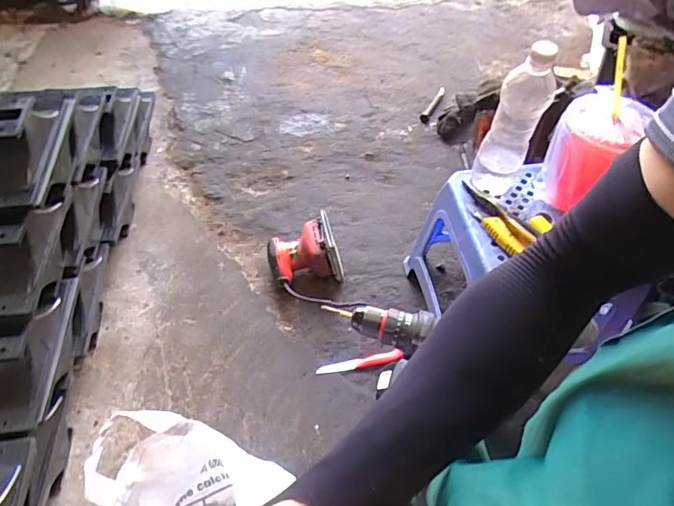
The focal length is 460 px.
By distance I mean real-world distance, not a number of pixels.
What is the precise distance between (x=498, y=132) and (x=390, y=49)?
3.643 feet

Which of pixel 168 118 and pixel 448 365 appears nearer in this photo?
pixel 448 365

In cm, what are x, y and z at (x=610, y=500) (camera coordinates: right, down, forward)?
(12.6, 11.5, 22.3)

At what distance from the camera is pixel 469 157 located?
1.259 m

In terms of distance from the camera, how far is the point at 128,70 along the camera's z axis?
1448 millimetres

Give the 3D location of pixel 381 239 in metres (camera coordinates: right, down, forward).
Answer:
(0.096, -0.030, 1.023)

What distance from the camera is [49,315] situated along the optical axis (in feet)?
2.139

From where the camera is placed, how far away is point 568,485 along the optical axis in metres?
0.239

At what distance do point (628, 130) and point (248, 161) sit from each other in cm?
83.6

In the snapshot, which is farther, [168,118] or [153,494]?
[168,118]

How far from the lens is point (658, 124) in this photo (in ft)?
0.901

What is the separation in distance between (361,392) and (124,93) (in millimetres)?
816

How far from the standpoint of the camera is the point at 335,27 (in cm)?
189.3

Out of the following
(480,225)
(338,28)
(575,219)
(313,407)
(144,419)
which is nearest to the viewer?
(575,219)

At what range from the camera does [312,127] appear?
1.320 metres

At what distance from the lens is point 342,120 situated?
1.346 m

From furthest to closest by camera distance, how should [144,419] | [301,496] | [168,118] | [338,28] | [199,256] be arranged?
[338,28] > [168,118] > [199,256] > [144,419] > [301,496]

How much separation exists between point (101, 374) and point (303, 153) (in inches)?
28.49

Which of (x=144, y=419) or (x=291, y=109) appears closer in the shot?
(x=144, y=419)

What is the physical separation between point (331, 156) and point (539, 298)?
93.4 centimetres

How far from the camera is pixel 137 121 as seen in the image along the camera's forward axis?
1074 millimetres

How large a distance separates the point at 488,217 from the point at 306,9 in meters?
1.993

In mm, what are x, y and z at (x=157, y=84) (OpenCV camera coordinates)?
(-564, -526, 1415)
